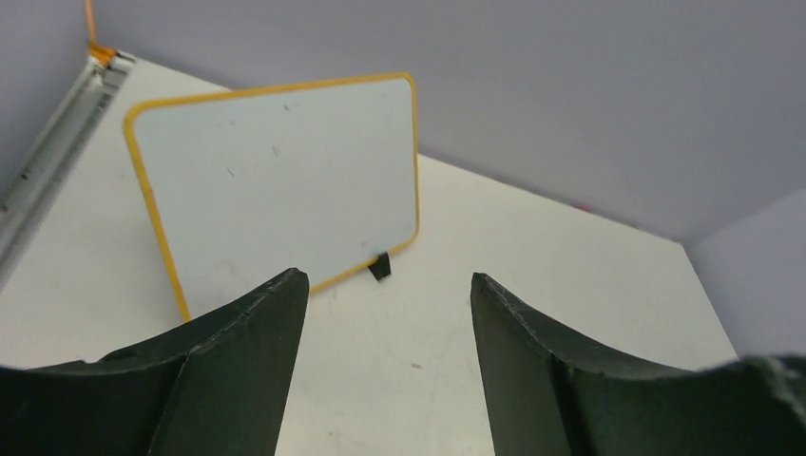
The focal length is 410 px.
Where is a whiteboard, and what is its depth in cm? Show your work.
Position in the image: (276, 166)
Endpoints: (264, 89), (305, 270)
Apparent size = sqrt((305 - 264)**2 + (270 - 89)**2) = 186 px
Real size ~ 18.2 cm
Depth = focal length * real size / apparent size = 410 * 18.2 / 186 = 40.1 cm
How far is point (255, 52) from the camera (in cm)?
54.5
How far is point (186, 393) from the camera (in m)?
0.071
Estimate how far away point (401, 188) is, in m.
0.505
